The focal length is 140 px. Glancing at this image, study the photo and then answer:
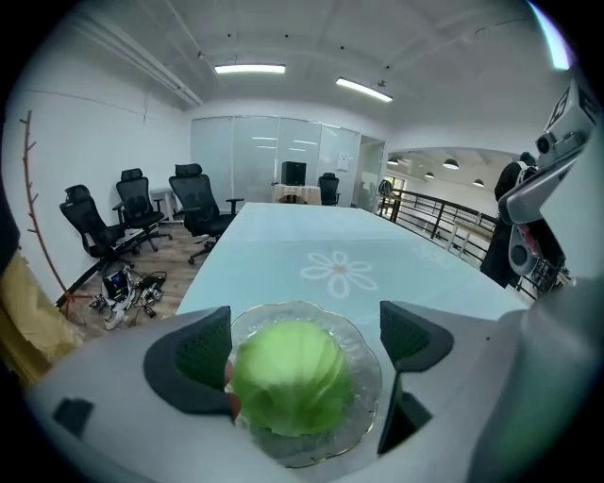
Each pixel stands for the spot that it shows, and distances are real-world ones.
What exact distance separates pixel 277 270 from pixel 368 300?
6.79 inches

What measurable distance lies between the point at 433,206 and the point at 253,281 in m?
4.492

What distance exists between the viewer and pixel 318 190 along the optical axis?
9.479ft

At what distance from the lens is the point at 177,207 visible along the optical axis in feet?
7.633

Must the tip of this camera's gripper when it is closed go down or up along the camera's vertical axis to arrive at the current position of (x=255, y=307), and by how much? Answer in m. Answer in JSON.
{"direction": "down", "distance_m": 0.041}

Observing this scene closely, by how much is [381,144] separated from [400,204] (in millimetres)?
1892

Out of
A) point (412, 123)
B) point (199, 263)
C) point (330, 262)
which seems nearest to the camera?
point (330, 262)

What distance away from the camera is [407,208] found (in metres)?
3.552

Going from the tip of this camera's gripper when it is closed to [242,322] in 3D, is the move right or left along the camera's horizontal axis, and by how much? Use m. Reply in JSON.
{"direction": "left", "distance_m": 0.081}

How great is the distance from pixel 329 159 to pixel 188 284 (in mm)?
3879

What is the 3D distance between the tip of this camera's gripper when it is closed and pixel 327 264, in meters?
0.200

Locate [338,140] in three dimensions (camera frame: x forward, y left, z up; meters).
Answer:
(3.263, -0.907, 2.594)

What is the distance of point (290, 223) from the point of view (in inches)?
21.15

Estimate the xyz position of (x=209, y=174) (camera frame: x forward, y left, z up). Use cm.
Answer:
(294.6, 232.4, 155.6)

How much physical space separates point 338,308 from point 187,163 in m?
4.148

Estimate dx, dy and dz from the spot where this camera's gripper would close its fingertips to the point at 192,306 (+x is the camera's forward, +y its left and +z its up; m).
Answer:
(0.051, 0.168, -0.044)

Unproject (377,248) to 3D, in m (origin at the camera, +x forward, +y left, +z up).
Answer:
(0.403, -0.221, -0.031)

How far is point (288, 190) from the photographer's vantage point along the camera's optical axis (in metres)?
2.643

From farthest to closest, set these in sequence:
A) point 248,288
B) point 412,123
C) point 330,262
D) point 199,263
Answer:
point 412,123 → point 199,263 → point 330,262 → point 248,288

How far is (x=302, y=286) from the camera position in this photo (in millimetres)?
235

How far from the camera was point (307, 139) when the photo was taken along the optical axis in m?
3.119

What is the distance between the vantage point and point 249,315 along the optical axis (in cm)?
15.7

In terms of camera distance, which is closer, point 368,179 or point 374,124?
point 374,124

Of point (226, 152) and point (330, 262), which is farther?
point (226, 152)

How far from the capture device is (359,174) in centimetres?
444.4

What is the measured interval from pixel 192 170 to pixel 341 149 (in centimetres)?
346.4
